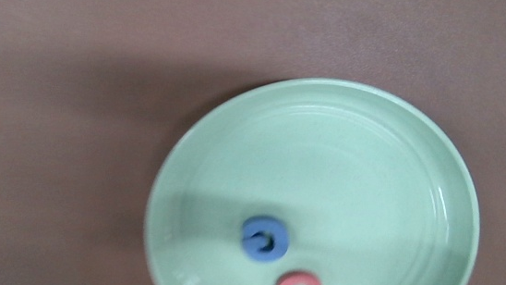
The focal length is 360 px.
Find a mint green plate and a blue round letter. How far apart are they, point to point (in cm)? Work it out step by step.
Mint green plate: at (414, 145), depth ~ 21.0 cm
Blue round letter: at (263, 238), depth ~ 23.4 cm
Offset in the image plane ~ 10.5 cm
Depth offset = 23.4 - 21.0 = 2.4 cm
Total distance = sqrt(offset in the image plane**2 + depth offset**2) = sqrt(10.5**2 + 2.4**2) = 10.8 cm
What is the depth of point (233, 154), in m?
0.225
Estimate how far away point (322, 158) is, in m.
0.222
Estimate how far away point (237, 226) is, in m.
0.238
